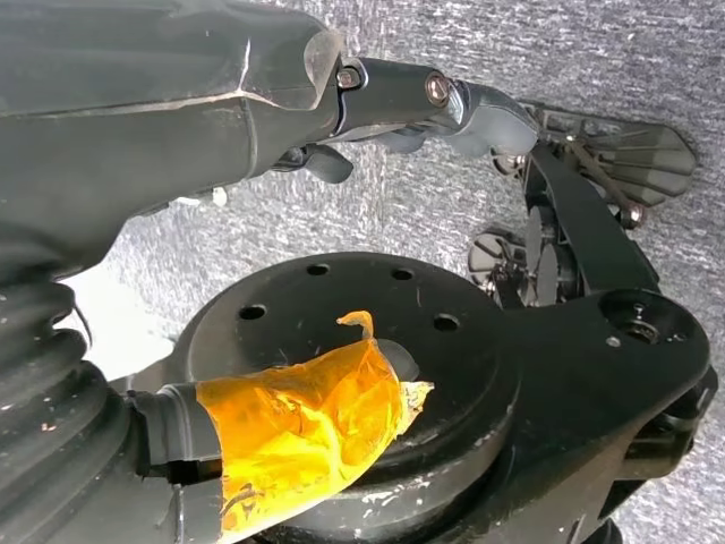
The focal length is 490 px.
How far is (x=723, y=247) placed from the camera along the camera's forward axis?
56.3cm

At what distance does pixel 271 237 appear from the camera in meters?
1.024

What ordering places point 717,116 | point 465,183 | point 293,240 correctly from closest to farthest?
point 717,116, point 465,183, point 293,240

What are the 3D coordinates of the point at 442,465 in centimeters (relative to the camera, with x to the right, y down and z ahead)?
(2.3, 5.5, 13.8)

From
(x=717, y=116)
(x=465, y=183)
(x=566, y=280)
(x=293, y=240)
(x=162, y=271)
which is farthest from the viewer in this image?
(x=162, y=271)

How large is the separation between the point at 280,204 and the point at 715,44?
726 mm

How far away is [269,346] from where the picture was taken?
0.167m

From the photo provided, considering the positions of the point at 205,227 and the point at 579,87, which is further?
the point at 205,227

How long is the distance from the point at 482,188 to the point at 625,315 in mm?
461

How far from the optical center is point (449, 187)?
0.745 metres

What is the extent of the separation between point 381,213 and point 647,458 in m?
0.656

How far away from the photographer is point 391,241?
85.9 centimetres

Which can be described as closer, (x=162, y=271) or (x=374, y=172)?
(x=374, y=172)

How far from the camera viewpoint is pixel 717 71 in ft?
1.619

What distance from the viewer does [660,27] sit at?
50.6 centimetres

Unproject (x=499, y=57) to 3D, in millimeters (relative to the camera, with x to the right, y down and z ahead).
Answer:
(177, -279, 619)

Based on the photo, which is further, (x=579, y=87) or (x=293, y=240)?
(x=293, y=240)

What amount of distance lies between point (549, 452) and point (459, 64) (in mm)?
589

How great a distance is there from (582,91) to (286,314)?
552mm

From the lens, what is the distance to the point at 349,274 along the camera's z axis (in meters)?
0.201

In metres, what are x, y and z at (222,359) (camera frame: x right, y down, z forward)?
(-0.046, 0.029, 0.166)

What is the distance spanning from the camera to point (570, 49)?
0.566m

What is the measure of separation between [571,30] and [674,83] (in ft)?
0.439
